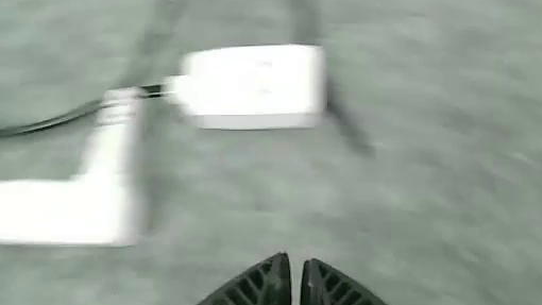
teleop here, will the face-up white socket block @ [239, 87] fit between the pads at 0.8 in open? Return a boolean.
false
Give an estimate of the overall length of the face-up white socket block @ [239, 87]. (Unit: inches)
2.7 in
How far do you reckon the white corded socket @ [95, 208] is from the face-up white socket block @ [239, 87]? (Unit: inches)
2.8 in
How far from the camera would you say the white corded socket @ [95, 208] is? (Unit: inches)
6.8 in
